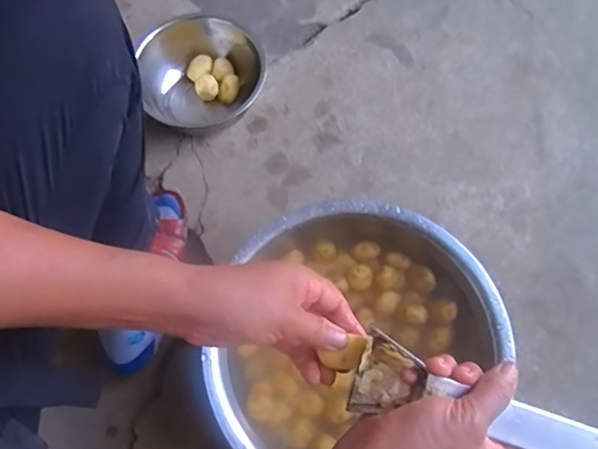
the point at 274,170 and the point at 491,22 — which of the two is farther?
the point at 491,22

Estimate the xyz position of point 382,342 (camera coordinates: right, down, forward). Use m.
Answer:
(0.059, 0.083, 0.377)

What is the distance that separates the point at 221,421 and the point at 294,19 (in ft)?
2.04

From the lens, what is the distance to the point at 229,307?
1.092 ft

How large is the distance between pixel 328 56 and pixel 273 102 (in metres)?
0.12

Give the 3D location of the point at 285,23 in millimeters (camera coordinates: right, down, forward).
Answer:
(-24, -322, 850)

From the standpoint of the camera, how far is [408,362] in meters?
0.37

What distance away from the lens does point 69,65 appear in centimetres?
32.3

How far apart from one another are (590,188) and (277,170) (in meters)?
0.45

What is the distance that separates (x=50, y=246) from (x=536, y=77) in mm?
783

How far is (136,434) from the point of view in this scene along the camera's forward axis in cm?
65.4

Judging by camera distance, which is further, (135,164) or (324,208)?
(324,208)

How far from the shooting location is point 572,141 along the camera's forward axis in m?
0.81

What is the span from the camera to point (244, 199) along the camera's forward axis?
29.54 inches

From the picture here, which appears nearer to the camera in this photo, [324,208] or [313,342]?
[313,342]

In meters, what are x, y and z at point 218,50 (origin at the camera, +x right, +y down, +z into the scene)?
(-0.124, -0.263, 0.795)

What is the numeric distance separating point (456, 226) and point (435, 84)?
0.754 feet

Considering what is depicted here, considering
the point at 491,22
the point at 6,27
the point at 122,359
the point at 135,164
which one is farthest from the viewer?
the point at 491,22

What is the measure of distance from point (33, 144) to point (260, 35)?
57.8 cm

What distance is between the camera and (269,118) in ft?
2.60

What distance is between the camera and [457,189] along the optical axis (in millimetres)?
780

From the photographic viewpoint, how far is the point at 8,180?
32.9cm

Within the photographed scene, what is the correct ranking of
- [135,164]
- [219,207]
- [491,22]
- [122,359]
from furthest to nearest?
[491,22] → [219,207] → [122,359] → [135,164]
